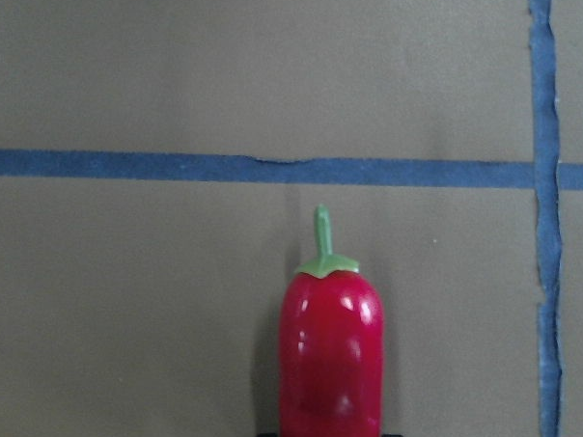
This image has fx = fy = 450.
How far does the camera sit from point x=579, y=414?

Depth: 15.8 cm.

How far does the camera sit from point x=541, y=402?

Depth: 15.8 cm.

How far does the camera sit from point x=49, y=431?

Depth: 15.8 cm.

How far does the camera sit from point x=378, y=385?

Depth: 13.9 cm.

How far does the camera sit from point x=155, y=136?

Depth: 16.6 cm.

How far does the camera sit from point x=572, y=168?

Depth: 16.5 cm.

